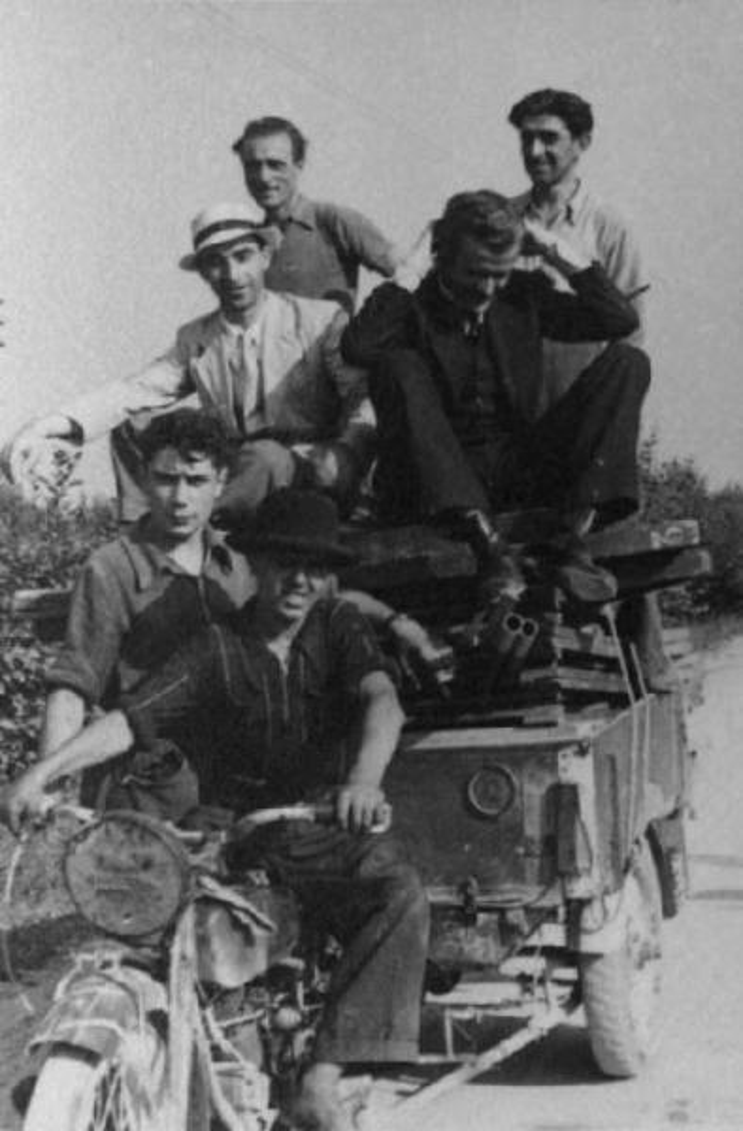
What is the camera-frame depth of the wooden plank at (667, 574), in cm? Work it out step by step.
Opposite edges: (616, 579), (711, 560)
Physical span across the view ≈ 27.6 cm
Apparent span = √((711 − 616)² + (579 − 560)²) = 97 px
Focal length ≈ 1620 px
Depth = focal length × physical span / apparent span = 1620 × 27.6 / 97 = 460.9 cm
